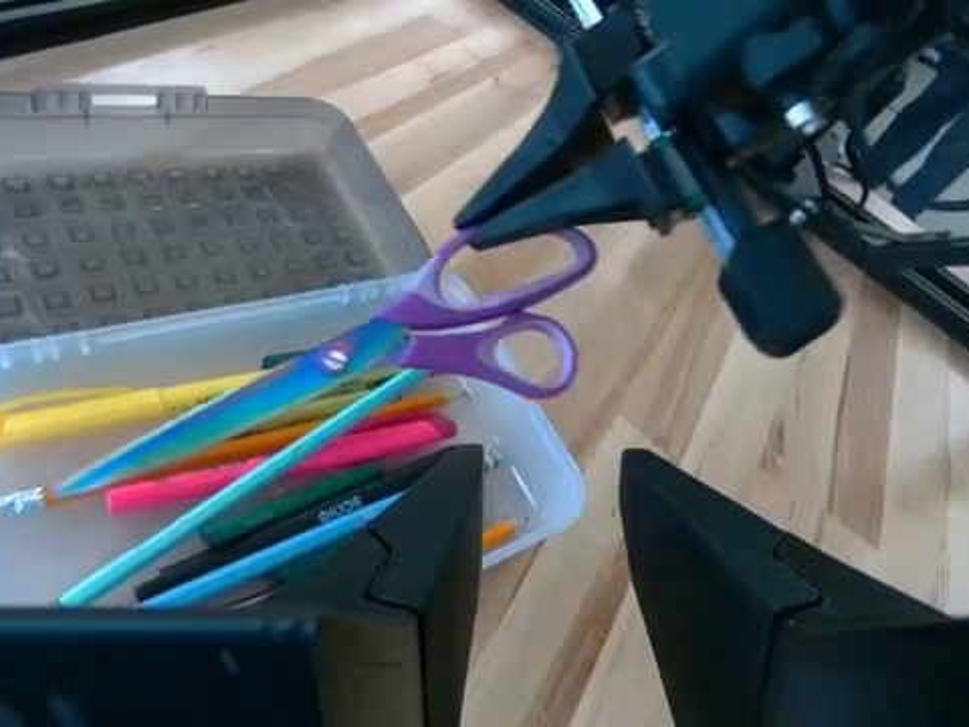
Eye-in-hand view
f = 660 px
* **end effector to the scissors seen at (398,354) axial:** 126 millimeters
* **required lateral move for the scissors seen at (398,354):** left
